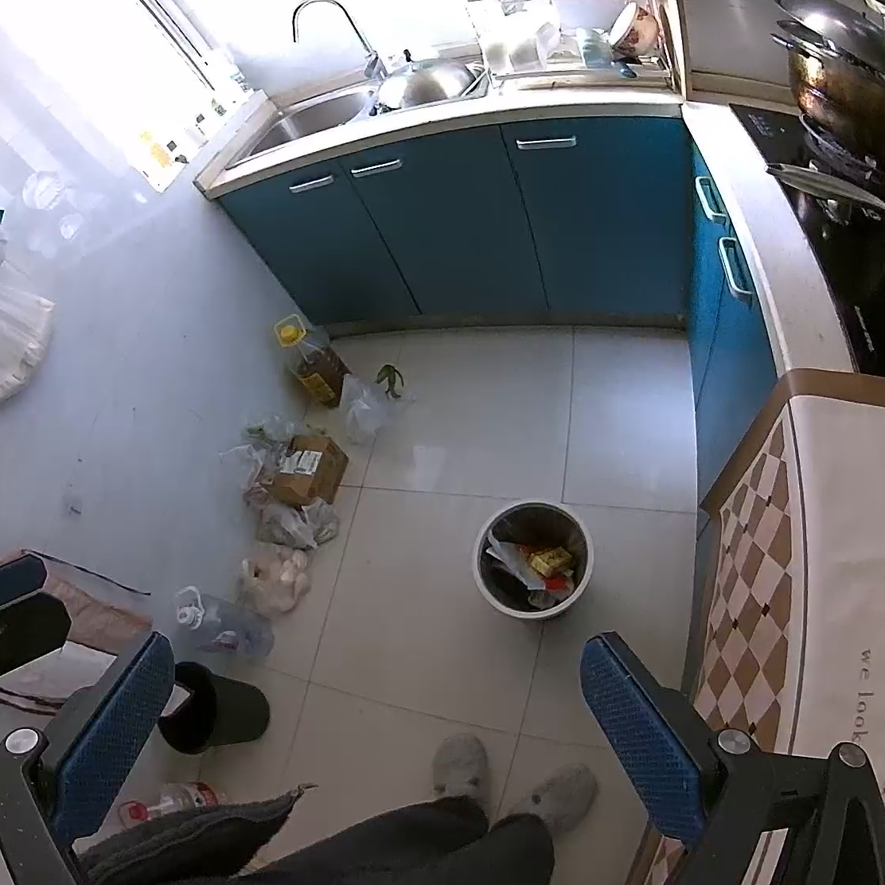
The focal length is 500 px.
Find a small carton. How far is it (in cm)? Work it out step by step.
Location: (310, 473)
Opposite edges: (297, 505), (325, 435)
Span in the image = √((325 - 297)² + (505 - 435)²) = 75 px
Real span ≈ 22.4 cm
Depth = focal length × real span / span in the image = 500 × 22.4 / 75 = 149.3 cm
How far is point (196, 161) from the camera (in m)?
1.12
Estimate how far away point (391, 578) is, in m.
1.32
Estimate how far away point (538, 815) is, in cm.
85.1
